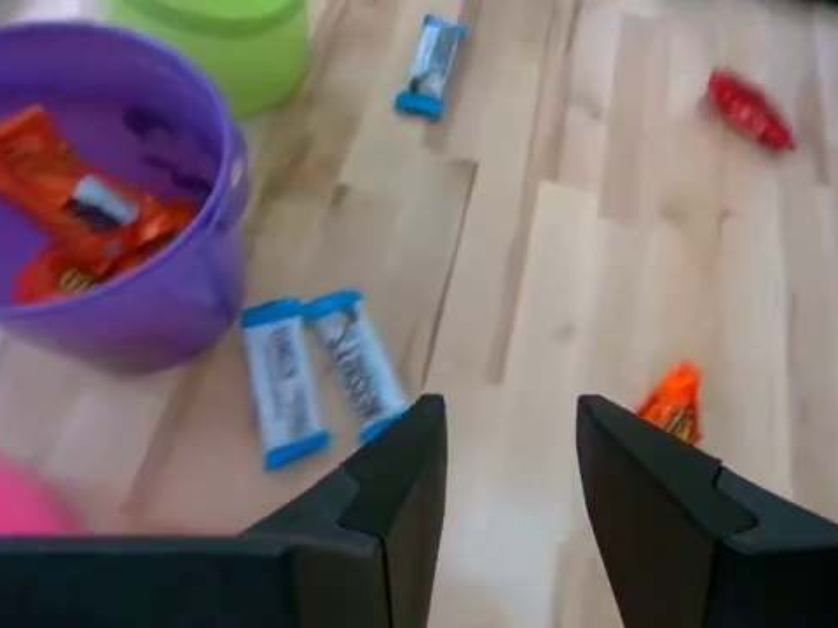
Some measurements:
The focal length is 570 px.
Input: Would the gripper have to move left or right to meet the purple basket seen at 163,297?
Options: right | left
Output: left
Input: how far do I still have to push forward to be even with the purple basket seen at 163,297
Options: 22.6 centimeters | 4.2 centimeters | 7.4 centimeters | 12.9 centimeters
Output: 12.9 centimeters
